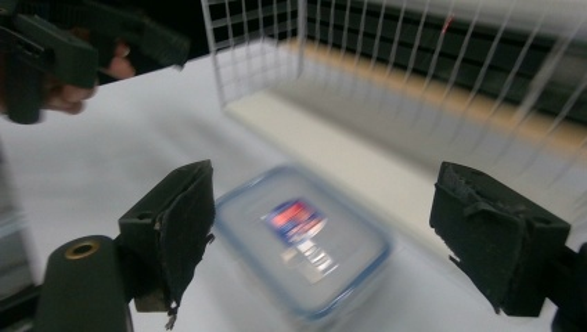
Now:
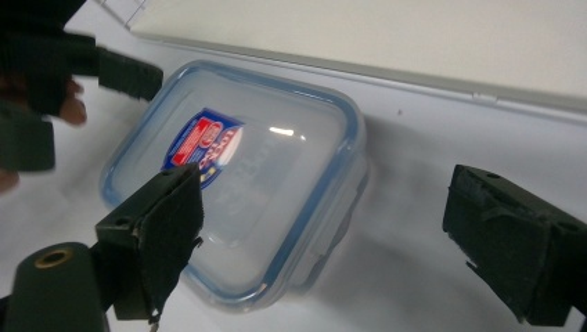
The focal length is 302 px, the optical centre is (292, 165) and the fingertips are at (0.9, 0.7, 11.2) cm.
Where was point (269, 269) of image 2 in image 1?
[329, 303]
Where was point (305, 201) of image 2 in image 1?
[355, 276]
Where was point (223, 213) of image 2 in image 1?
[305, 264]
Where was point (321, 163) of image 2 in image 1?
[367, 261]
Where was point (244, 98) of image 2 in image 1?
[327, 204]
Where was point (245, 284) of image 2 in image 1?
[313, 307]
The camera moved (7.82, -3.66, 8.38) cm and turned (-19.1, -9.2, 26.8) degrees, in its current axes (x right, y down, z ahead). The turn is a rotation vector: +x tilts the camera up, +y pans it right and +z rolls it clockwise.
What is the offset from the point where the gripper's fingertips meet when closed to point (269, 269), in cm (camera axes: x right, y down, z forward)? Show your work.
In image 1: (329, 303)
Lens distortion: small
With the camera's turn undone = (329, 303) rotated by (19.1, 9.2, -26.8) degrees = (408, 160)
Parallax in x = 408 − 269 = 139 px
Pixels from centre = 408 − 292 = 116 px
Depth = (focal length × move right − pixels from centre × move ahead) ÷ parallax = (302 × 7.82 − 116 × 8.38) ÷ 139 = (2361.64 − 972.08) ÷ 139 = 1389.56 ÷ 139 = 10.0 cm
Right of the camera = (x − centre x) × depth ÷ focal length = (269 − 292) × 10.0 ÷ 302 = -0.8 cm
Down from the camera = (y − centre y) × depth ÷ focal length = (269 − 165) × 10.0 ÷ 302 = 3.4 cm
From the fingertips = (right, down, depth) − fingertips = (-0.8, 3.4, 10.0) − (0.9, 0.7, 11.2) = (-1.7, 2.7, -1.2) cm
Between the fingers? no
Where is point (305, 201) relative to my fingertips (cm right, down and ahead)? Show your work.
In image 1: (355, 276)
Lens distortion: small
With the camera's turn undone = (355, 276) rotated by (19.1, 9.2, -26.8) degrees = (424, 126)
Parallax in x = 424 − 305 = 119 px
Pixels from centre = 424 − 292 = 132 px
Depth = (focal length × move right − pixels from centre × move ahead) ÷ parallax = (302 × 7.82 − 132 × 8.38) ÷ 119 = (2361.64 − 1106.16) ÷ 119 = 1255.48 ÷ 119 = 10.6 cm
Right of the camera = (x − centre x) × depth ÷ focal length = (305 − 292) × 10.6 ÷ 302 = 0.5 cm
Down from the camera = (y − centre y) × depth ÷ focal length = (201 − 165) × 10.6 ÷ 302 = 1.3 cm
From the fingertips = (right, down, depth) − fingertips = (0.5, 1.3, 10.6) − (0.9, 0.7, 11.2) = (-0.4, 0.6, -0.6) cm
Between the fingers? yes
